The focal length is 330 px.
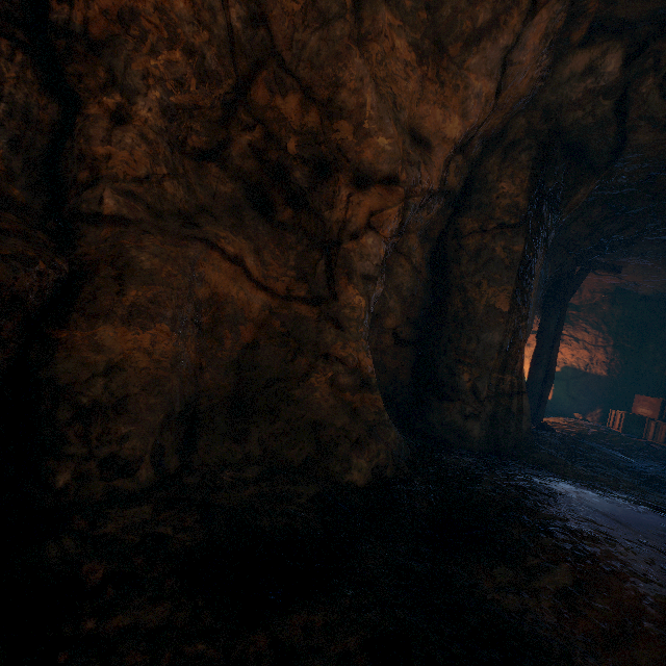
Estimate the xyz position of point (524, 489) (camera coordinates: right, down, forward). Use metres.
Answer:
(1.64, 1.34, 2.84)

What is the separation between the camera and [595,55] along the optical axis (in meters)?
3.98

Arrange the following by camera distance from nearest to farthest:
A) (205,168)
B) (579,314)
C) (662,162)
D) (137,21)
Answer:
(137,21), (205,168), (662,162), (579,314)

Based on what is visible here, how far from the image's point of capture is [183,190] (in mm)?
2811

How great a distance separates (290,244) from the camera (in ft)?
11.0

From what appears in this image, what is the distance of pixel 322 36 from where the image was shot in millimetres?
2582

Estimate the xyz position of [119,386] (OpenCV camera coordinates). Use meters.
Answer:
(-1.12, 0.28, 1.75)

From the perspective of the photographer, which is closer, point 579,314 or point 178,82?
point 178,82

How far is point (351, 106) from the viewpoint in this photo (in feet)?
8.89

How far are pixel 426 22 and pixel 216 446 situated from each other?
4.16 m

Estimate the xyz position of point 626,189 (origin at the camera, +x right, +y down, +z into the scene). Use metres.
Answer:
(4.92, -2.40, 5.58)

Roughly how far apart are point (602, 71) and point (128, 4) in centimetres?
500

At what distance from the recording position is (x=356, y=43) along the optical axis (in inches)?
110

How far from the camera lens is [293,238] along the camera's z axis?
3.36 meters

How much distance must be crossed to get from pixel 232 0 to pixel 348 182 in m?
1.49

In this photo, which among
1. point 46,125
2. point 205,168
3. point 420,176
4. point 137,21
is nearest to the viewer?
point 137,21

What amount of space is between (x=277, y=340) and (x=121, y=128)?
1.94m

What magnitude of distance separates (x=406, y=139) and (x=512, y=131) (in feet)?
6.97

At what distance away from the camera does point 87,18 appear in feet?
7.30

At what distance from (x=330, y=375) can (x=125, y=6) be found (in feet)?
9.51

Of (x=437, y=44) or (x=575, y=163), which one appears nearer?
(x=437, y=44)

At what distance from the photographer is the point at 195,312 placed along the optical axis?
96.7 inches

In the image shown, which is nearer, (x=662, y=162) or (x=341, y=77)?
(x=341, y=77)
